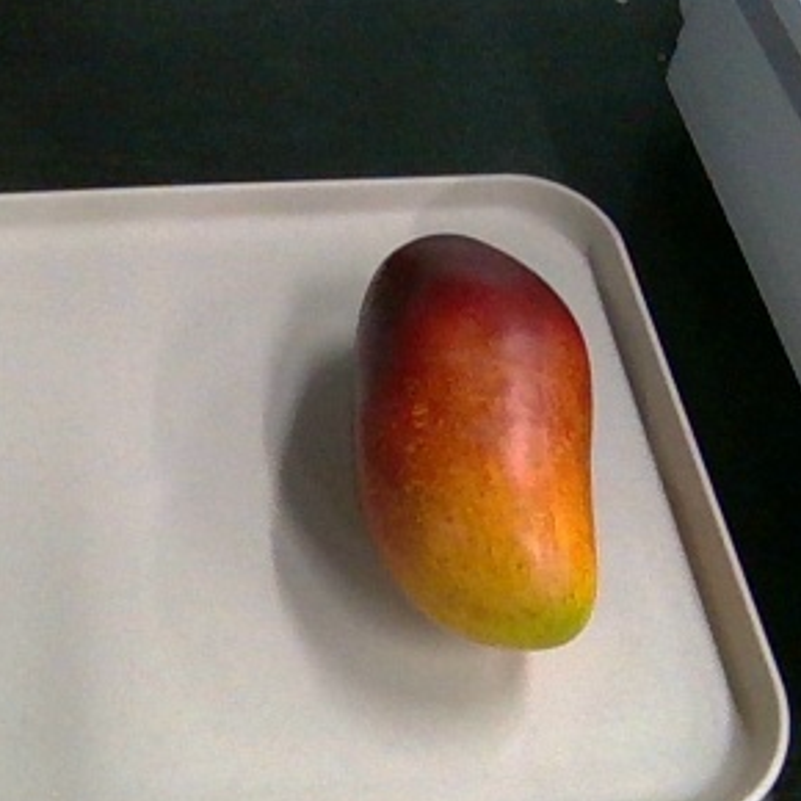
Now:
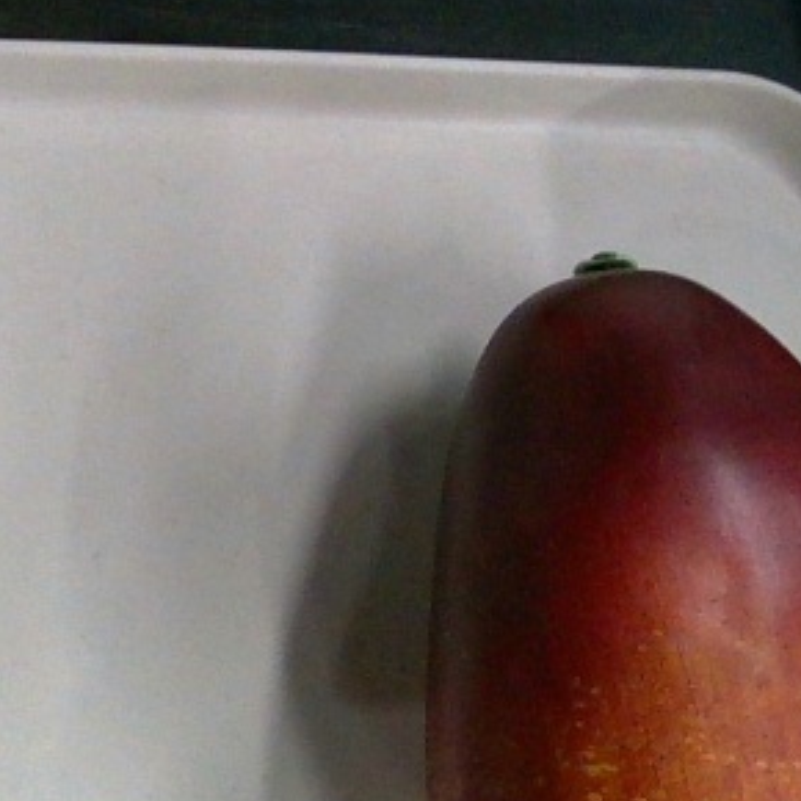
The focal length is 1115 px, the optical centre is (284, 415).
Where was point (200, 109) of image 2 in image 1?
[214, 219]
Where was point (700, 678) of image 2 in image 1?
[465, 366]
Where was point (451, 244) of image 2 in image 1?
[361, 275]
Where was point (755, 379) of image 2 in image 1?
[495, 264]
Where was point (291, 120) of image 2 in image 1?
[266, 222]
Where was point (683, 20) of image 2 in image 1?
[490, 162]
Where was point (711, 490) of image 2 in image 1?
[468, 298]
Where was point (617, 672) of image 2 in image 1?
[426, 370]
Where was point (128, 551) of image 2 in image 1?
[186, 431]
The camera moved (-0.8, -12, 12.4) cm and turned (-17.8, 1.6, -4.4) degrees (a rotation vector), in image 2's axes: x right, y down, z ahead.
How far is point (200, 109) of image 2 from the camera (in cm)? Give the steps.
In image 1: (214, 219)
Lens distortion: small
Corrected for the turn = (214, 219) rotated by (17.8, -1.6, 4.4) degrees = (204, -180)
Parallax in y = -180 - 109 = -289 px
Pixels from centre = -180 - 415 = -595 px
Depth = (focal length * move down - pixels from centre * move ahead) / parallax = (1115 * (-12) - (-595) * 12.4) / (-289) = (-13380 - (-7378)) / (-289) = -6002 / (-289) = 20.8 cm
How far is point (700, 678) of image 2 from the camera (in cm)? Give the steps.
In image 1: (465, 366)
Lens distortion: small
Corrected for the turn = (465, 366) rotated by (17.8, -1.6, 4.4) degrees = (461, 18)
Parallax in y = 18 - 678 = -660 px
Pixels from centre = 18 - 415 = -397 px
Depth = (focal length * move down - pixels from centre * move ahead) / parallax = (1115 * (-12) - (-397) * 12.4) / (-660) = (-13380 - (-4922.8)) / (-660) = -8457.2 / (-660) = 12.8 cm
